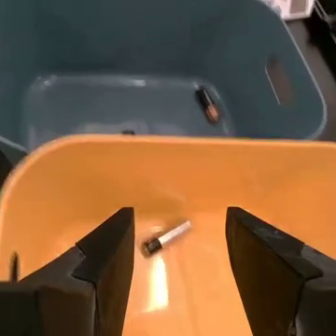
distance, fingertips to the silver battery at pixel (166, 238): 17.9 cm
